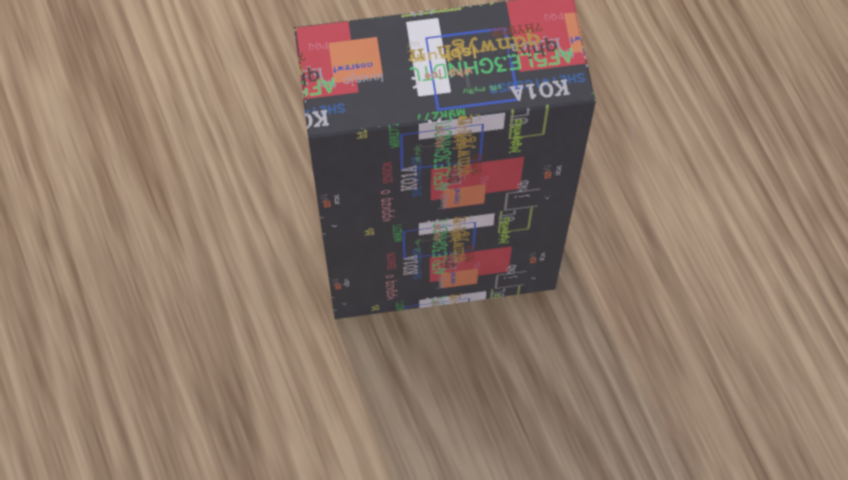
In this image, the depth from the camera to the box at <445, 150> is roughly 518 mm.
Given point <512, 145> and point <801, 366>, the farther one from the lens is point <801, 366>.
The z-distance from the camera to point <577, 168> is 546 mm.
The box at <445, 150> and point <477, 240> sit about 81 mm from each other.
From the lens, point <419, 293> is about 634 mm away.
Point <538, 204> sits 569 mm from the camera.
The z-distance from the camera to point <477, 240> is 592 mm.
